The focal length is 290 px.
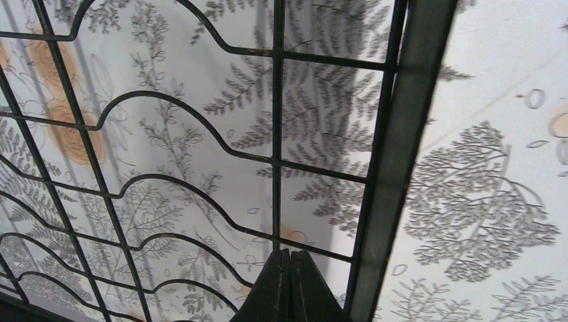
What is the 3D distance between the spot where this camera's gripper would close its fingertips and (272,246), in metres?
0.065

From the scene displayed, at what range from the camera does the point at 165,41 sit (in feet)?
0.399

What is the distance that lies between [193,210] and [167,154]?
36mm

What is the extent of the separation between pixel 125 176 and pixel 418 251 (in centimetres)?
16.1

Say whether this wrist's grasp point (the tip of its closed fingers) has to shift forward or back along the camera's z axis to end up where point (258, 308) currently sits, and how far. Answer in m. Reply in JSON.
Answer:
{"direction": "back", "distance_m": 0.038}

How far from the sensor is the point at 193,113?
5.27 inches

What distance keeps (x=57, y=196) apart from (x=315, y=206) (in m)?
0.183

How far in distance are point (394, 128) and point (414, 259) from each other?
0.215 ft

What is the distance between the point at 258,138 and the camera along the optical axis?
0.130m

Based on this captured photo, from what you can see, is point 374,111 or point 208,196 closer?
point 374,111

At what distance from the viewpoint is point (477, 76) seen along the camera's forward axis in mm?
94

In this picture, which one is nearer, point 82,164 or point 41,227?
point 82,164

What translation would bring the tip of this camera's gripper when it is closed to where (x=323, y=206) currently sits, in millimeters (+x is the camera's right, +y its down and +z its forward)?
(16, -13, 41)

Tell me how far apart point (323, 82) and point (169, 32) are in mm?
67

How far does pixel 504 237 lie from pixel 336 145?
0.078 meters

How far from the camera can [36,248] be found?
0.242 m

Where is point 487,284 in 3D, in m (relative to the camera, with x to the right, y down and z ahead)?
(0.091, 0.056, 0.129)

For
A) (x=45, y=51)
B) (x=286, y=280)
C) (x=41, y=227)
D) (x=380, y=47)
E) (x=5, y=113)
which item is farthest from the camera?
(x=41, y=227)

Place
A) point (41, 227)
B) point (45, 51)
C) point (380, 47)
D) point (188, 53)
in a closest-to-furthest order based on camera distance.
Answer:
1. point (380, 47)
2. point (188, 53)
3. point (45, 51)
4. point (41, 227)

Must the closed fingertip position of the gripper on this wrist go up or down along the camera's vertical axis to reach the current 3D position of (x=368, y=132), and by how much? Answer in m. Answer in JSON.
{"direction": "up", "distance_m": 0.045}

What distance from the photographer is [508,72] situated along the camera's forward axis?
9.1 centimetres

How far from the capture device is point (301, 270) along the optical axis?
0.074 meters

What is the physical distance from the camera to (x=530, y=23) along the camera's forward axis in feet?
0.277

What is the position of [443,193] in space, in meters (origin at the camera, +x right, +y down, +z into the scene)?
(0.064, 0.013, 0.116)

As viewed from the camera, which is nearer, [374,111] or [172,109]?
[374,111]

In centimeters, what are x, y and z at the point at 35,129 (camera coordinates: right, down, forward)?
(-15.1, -1.9, 17.3)

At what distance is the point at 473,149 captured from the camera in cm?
10.5
